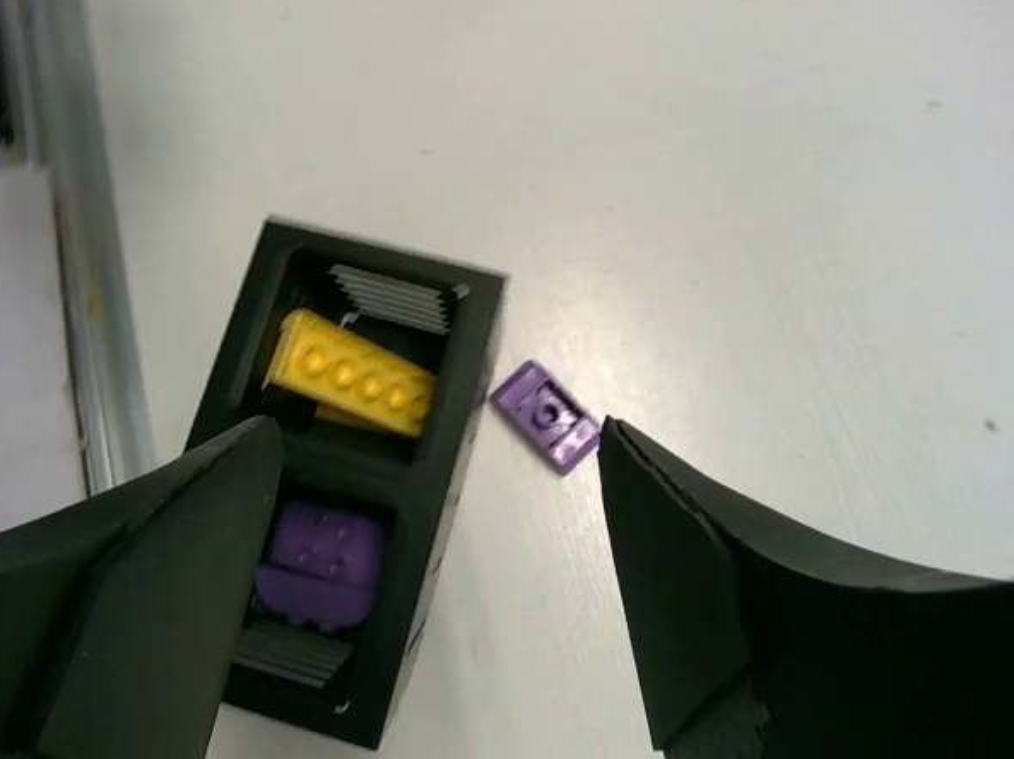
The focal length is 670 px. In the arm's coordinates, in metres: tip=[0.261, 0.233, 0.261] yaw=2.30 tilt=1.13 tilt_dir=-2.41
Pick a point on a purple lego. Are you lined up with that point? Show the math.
Purple lego: pixel (529, 399)
Going straight down, the gripper lands at: (453, 473)
Error right in the picture ≈ 0.039 m
Error up in the picture ≈ 0.051 m
Picture right, in the arm's axes = (cos(yaw), sin(yaw)) = (cos(2.30), sin(2.30)) = (-0.666, 0.746)
Picture up, in the arm's axes = (-sin(yaw), cos(yaw)) = (-0.746, -0.666)
Move = error right × picture right + error up × picture up = 0.039 × (-0.666, 0.746) + 0.051 × (-0.746, -0.666) = (-0.064, -0.005) m
New position = tip + move = (0.261, 0.233) + (-0.064, -0.005) = (0.197, 0.228) m
Distance to move = √((-0.064)² + (-0.005)²) = 0.064 m
Lined up (within 0.02 m)? 0.064 ≥ 0.02, so no
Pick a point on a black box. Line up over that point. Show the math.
Black box: pixel (339, 682)
Going straight down, the gripper lands at: (453, 473)
Error right in the picture ≈ -0.046 m
Error up in the picture ≈ -0.081 m
Picture right, in the arm's axes = (cos(yaw), sin(yaw)) = (cos(2.30), sin(2.30)) = (-0.666, 0.746)
Picture up, in the arm's axes = (-sin(yaw), cos(yaw)) = (-0.746, -0.666)
Move = error right × picture right + error up × picture up = -0.046 × (-0.666, 0.746) + (-0.081) × (-0.746, -0.666) = (0.091, 0.020) m
New position = tip + move = (0.261, 0.233) + (0.091, 0.020) = (0.352, 0.253) m
Distance to move = √(0.091² + 0.020²) = 0.093 m
Lined up before the move (within 0.02 m)? 0.093 ≥ 0.02, so no
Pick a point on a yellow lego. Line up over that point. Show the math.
Yellow lego: pixel (327, 364)
Going straight down, the gripper lands at: (453, 473)
Error right in the picture ≈ -0.058 m
Error up in the picture ≈ 0.051 m
Picture right, in the arm's axes = (cos(yaw), sin(yaw)) = (cos(2.30), sin(2.30)) = (-0.666, 0.746)
Picture up, in the arm's axes = (-sin(yaw), cos(yaw)) = (-0.746, -0.666)
Move = error right × picture right + error up × picture up = -0.058 × (-0.666, 0.746) + 0.051 × (-0.746, -0.666) = (0.001, -0.077) m
New position = tip + move = (0.261, 0.233) + (0.001, -0.077) = (0.262, 0.156) m
Distance to move = √(0.001² + (-0.077)²) = 0.077 m
Lined up before the move (within 0.02 m)? 0.077 ≥ 0.02, so no
